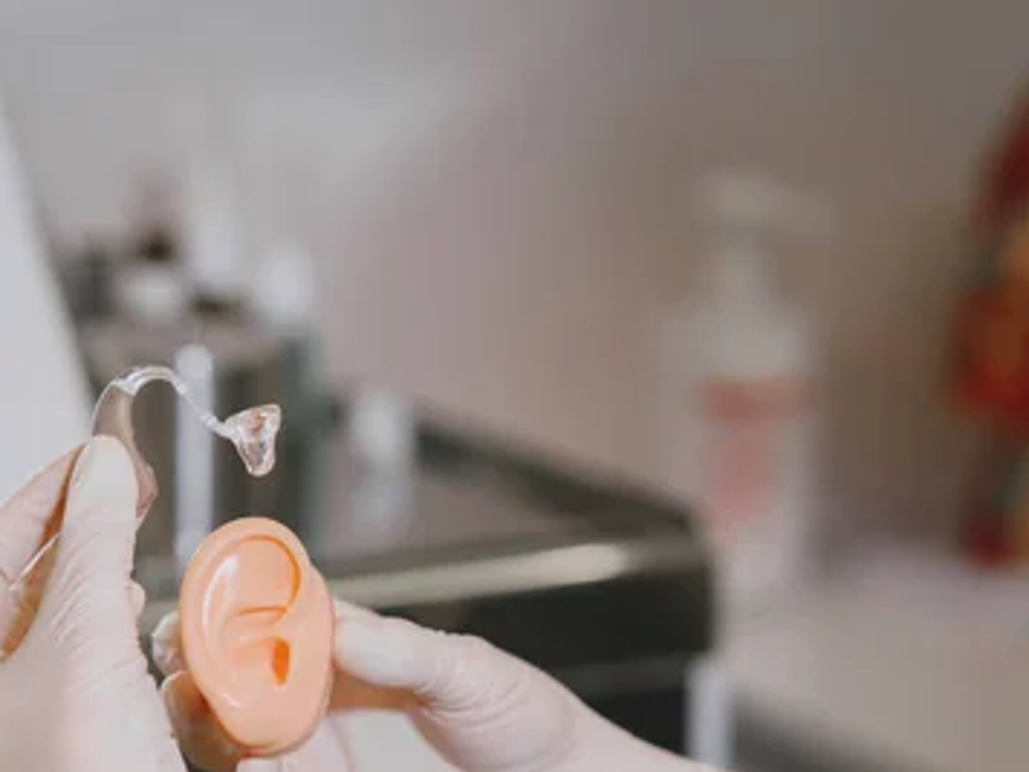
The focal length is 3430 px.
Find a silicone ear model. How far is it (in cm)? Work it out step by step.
Pixel: (258, 634)
Opposite edges: (241, 519), (276, 753)
Span in the image = sqrt((276 - 241)^2 + (753 - 519)^2) = 237 px
True span: about 6.5 cm
Depth = focal length * true span / span in the image = 3430 * 6.5 / 237 = 94.1 cm
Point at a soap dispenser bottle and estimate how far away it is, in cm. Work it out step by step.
Pixel: (747, 388)
Opposite edges: (741, 174), (752, 608)
Span in the image = sqrt((752 - 741)^2 + (608 - 174)^2) = 434 px
True span: about 21.2 cm
Depth = focal length * true span / span in the image = 3430 * 21.2 / 434 = 167.5 cm
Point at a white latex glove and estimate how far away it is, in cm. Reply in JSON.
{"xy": [102, 756], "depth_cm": 90.5}
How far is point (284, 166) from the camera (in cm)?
161.8
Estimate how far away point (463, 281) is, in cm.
168.5
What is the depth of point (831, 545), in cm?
184.6
